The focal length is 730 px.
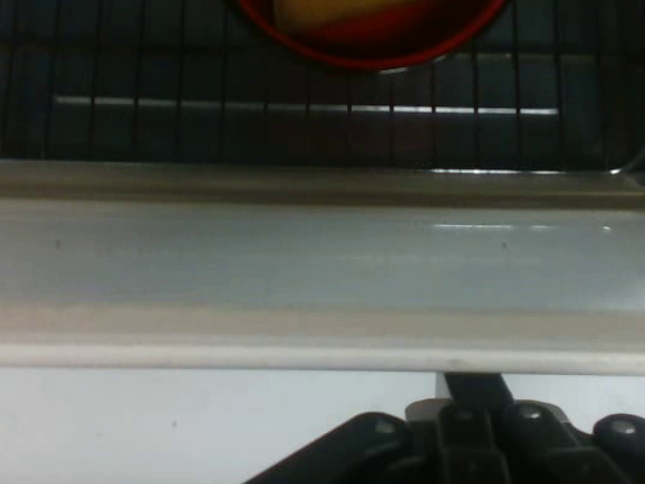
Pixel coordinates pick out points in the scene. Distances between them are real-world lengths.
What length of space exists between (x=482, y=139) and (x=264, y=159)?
0.412 ft

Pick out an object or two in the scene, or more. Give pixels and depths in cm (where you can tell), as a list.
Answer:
- handle (261, 339)
- red dish (369, 55): 43.2 cm

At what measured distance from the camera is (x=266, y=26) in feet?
1.383

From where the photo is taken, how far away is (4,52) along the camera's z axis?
42.6cm

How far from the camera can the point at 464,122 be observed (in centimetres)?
42.3

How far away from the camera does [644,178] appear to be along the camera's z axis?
1.299 feet

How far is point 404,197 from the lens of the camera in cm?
40.0

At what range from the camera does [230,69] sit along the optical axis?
0.434 metres

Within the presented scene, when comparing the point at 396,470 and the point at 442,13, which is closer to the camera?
the point at 396,470

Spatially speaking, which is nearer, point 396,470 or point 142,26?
point 396,470

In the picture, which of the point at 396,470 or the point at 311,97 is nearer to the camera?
the point at 396,470

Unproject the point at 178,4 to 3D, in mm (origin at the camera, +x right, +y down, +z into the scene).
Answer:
(-85, -140, 441)

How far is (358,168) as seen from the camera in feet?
1.357

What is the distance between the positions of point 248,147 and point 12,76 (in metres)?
0.138

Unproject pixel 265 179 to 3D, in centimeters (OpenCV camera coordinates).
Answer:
(-3.1, -3.4, 40.2)

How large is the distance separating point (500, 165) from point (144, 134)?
204mm

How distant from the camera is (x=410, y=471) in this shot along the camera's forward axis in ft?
0.420
